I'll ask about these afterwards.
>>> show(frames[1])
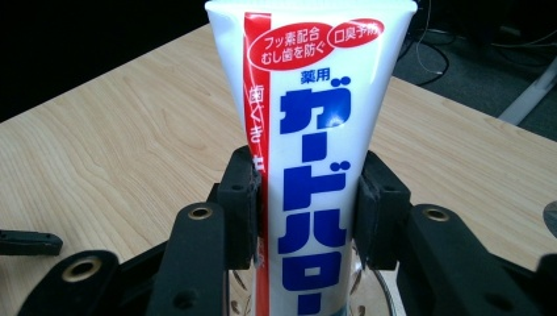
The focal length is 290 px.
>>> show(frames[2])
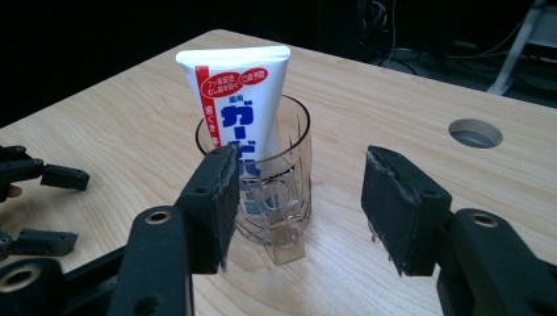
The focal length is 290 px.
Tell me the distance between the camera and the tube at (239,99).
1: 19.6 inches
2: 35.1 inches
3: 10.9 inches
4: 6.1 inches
4
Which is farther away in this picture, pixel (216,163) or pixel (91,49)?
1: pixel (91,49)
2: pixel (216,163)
1
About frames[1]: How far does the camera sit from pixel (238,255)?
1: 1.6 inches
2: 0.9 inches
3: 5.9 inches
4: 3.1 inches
4
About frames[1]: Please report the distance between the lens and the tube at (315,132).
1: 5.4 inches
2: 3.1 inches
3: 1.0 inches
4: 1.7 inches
2
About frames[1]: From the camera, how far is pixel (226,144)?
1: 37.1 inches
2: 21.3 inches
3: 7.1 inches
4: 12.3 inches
4
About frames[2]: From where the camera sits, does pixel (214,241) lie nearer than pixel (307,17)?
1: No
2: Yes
2
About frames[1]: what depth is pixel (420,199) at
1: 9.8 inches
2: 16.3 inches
1
